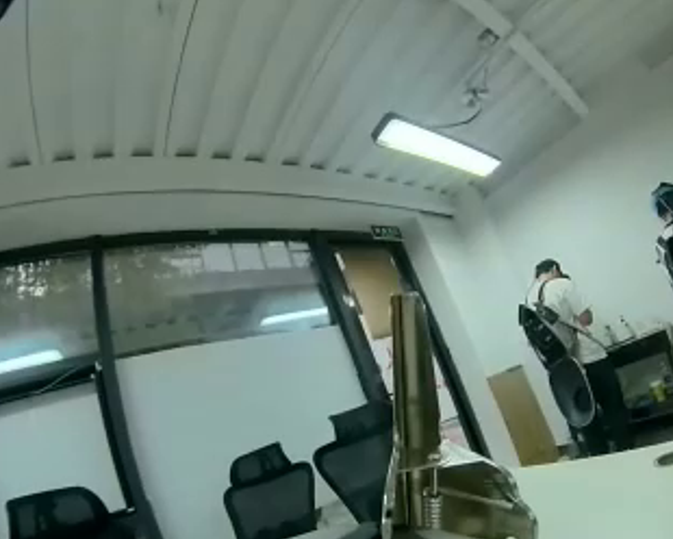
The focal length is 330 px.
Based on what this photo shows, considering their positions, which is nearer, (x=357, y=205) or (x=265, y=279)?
(x=265, y=279)

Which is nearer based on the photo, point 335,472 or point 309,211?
point 335,472

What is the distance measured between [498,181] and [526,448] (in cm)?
258.2

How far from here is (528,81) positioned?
2214 mm

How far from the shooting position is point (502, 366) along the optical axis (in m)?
2.572

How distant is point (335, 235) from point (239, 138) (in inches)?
44.98

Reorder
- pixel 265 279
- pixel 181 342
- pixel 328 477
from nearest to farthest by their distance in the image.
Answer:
pixel 328 477, pixel 181 342, pixel 265 279

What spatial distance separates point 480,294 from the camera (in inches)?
116.38

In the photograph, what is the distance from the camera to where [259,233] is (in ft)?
8.583

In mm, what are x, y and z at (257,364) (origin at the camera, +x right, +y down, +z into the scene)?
(-521, 586, 2040)

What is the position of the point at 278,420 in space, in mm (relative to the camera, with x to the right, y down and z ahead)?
(-377, 906, 1868)

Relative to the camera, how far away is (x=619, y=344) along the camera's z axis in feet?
6.152

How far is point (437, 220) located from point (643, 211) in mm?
1864

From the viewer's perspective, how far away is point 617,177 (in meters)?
2.197

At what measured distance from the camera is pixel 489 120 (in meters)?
2.526

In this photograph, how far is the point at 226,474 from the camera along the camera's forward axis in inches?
61.26

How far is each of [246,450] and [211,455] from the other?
202mm

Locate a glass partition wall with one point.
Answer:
(174, 394)
